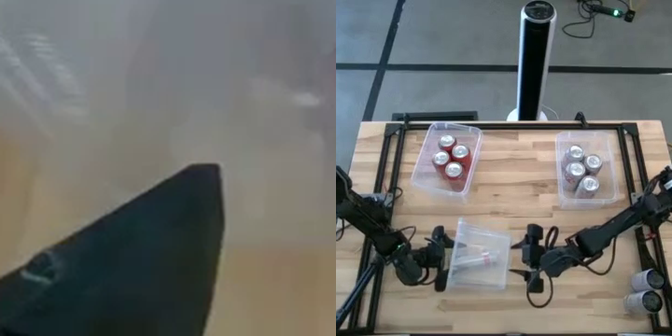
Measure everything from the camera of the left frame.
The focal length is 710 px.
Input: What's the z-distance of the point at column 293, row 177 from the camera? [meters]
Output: 0.224 meters
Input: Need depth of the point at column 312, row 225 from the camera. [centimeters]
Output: 21.7 centimeters
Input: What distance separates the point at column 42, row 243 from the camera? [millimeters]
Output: 233 millimeters
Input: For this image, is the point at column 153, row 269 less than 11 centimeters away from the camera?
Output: yes
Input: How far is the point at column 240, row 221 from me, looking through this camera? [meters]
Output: 0.223 meters
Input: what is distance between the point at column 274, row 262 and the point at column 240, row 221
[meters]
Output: 0.017 meters
